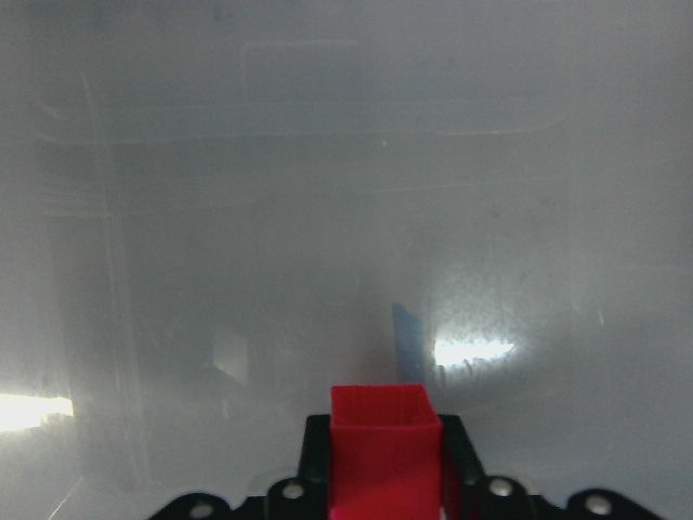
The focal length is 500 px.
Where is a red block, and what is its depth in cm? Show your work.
Location: (386, 428)
Edges: (331, 452), (440, 452)
Size in the image = 440 - 331 = 109 px
Actual size ~ 3.0 cm
Distance from the camera = focal length * actual size / size in the image = 500 * 3.0 / 109 = 13.8 cm
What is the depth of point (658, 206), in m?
0.181
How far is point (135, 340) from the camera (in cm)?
17.1
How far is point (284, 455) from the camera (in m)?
0.181
